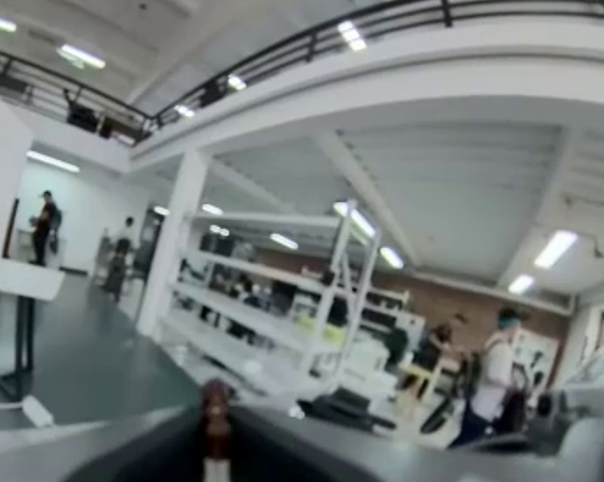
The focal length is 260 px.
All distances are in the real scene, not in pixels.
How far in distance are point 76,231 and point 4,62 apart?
359.2 cm

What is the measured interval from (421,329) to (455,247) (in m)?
2.006

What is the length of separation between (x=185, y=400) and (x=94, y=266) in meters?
4.702

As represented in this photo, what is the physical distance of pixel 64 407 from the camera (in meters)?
0.913

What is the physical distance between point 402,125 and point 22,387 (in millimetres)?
3265

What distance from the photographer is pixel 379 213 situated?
3.825 meters

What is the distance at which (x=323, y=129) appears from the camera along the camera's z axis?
2145 mm

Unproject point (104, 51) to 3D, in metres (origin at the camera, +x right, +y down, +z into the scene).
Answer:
(-4.682, -5.342, 5.064)

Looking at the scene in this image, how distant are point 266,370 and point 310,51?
2.882 m

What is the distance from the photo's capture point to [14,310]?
1.609m

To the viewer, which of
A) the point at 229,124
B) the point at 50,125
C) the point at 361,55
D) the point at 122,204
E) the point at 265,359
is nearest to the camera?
the point at 361,55

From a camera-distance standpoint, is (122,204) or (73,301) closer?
(73,301)

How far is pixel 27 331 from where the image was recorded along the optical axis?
3.206 ft

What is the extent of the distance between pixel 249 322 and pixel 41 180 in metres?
5.144

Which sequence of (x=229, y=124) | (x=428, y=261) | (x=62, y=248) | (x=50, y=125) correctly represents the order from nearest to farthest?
(x=229, y=124)
(x=50, y=125)
(x=62, y=248)
(x=428, y=261)

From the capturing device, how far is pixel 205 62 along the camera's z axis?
5751mm

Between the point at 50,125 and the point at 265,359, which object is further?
the point at 50,125

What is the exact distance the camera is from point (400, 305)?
6299mm

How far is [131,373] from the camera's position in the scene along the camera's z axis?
5.346 ft

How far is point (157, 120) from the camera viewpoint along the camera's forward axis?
14.861ft

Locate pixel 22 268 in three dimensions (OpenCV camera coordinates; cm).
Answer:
(-161.2, 11.3, 98.8)

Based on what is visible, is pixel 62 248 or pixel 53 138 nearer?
pixel 53 138

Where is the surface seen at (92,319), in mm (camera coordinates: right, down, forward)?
(-2425, 907, 2374)
